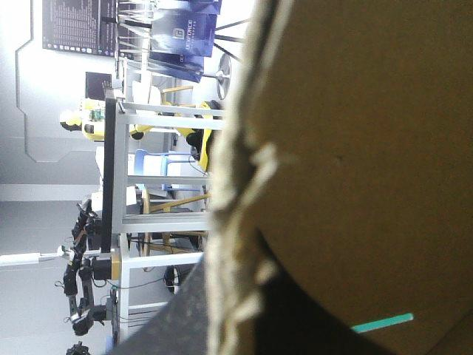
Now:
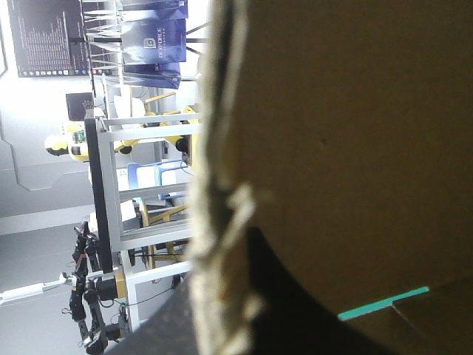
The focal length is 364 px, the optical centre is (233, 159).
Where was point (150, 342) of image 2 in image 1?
on the gripper
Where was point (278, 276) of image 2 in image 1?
on the gripper
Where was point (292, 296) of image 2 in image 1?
on the gripper
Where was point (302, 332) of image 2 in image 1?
on the gripper
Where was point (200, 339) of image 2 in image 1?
on the gripper
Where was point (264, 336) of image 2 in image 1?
on the gripper
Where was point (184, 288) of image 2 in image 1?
on the gripper
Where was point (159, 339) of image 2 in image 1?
on the gripper
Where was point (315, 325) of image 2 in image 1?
on the gripper
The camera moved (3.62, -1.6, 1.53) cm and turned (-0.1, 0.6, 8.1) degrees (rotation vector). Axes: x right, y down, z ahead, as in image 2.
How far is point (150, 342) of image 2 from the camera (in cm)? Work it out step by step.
Match in image 1: it moves with the camera, so can't triangulate
Depth by eye ≈ 6.2 cm
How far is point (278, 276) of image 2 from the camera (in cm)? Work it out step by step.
Match in image 1: it moves with the camera, so can't triangulate
Depth by eye ≈ 8.6 cm
